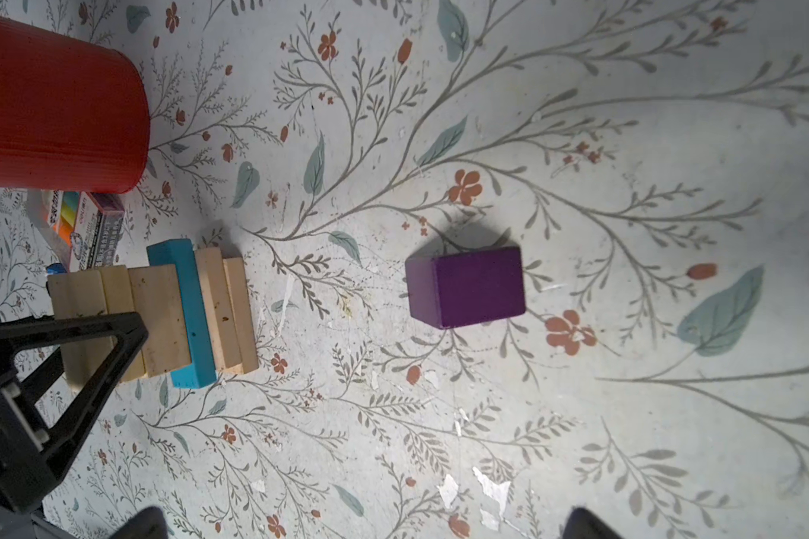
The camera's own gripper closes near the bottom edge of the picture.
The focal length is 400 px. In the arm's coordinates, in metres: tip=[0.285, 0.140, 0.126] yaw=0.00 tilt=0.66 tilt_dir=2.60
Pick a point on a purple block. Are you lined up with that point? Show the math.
Purple block: pixel (470, 287)
Going straight down, the gripper lands at: (498, 381)
Error right in the image ≈ -0.008 m
Error up in the image ≈ 0.044 m
Image right, in the arm's axes = (cos(yaw), sin(yaw)) = (cos(0.00), sin(0.00)) = (1.000, 0.000)
Image up, in the arm's axes = (-sin(yaw), cos(yaw)) = (0.000, 1.000)
Move = error right * image right + error up * image up = -0.008 * (1.000, 0.000) + 0.044 * (0.000, 1.000) = (-0.008, 0.044) m
New position = tip + move = (0.285, 0.140) + (-0.008, 0.044) = (0.277, 0.184) m
Distance to move = sqrt((-0.008)^2 + 0.044^2) = 0.045 m
Lined up (within 0.02 m)? 0.045 >= 0.02, so no
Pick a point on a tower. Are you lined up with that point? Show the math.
Tower: pixel (221, 312)
Going straight down, the gripper lands at: (498, 381)
Error right in the image ≈ -0.172 m
Error up in the image ≈ 0.020 m
Image right, in the arm's axes = (cos(yaw), sin(yaw)) = (cos(0.00), sin(0.00)) = (1.000, 0.000)
Image up, in the arm's axes = (-sin(yaw), cos(yaw)) = (0.000, 1.000)
Move = error right * image right + error up * image up = -0.172 * (1.000, 0.000) + 0.020 * (0.000, 1.000) = (-0.172, 0.020) m
New position = tip + move = (0.285, 0.140) + (-0.172, 0.020) = (0.113, 0.160) m
Distance to move = sqrt((-0.172)^2 + 0.020^2) = 0.173 m
Lined up (within 0.02 m)? 0.173 >= 0.02, so no
